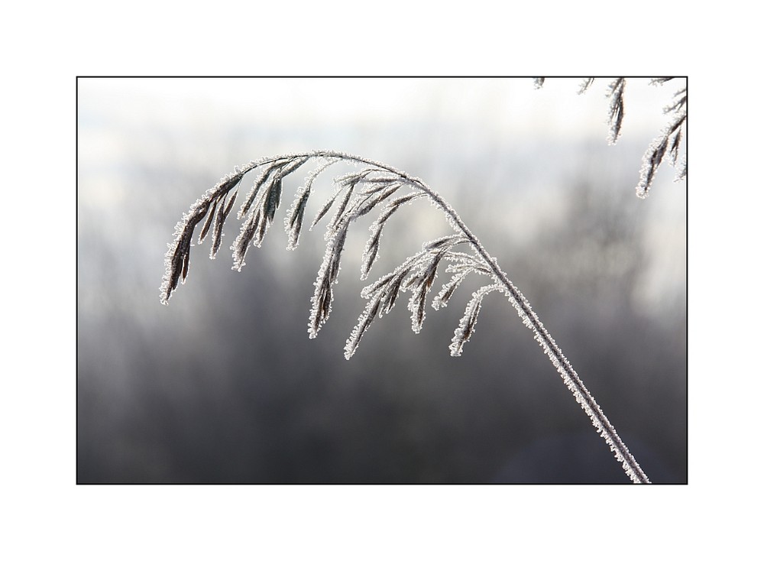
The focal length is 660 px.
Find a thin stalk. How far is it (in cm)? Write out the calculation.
Pixel: (487, 261)
Edges: (235, 173), (648, 479)
Size in pixels = sqrt((648 - 235)**2 + (479 - 173)**2) = 514 px
Physical size ~ 12.0 cm
Depth = focal length * physical size / size in pixels = 660 * 12.0 / 514 = 15.4 cm
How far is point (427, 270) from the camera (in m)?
0.163
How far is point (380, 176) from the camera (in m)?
0.161
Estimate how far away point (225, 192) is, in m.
0.158
